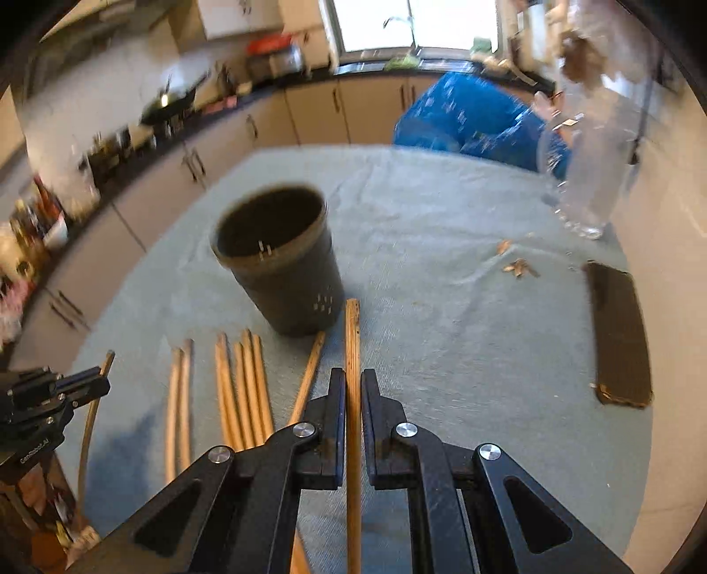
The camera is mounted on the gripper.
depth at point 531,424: 15 centimeters
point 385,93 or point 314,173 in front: Point 314,173
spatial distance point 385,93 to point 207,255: 128 centimeters
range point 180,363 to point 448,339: 25 centimeters
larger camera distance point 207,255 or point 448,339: Point 207,255
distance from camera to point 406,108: 107 centimeters
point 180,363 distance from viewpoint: 23 centimeters
